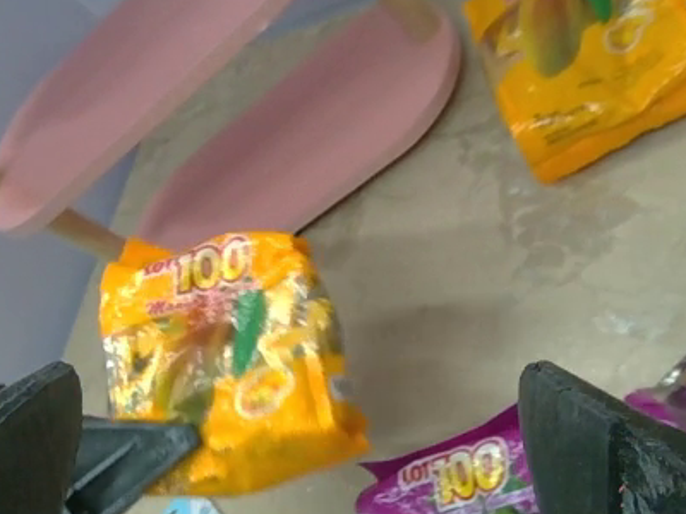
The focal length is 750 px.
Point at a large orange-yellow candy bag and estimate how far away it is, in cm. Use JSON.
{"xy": [220, 324], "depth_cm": 42.7}
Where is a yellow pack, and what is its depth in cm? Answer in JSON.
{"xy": [589, 24], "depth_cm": 46.9}
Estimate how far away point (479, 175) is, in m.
0.562
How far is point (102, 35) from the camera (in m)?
0.634
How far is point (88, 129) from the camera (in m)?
0.575
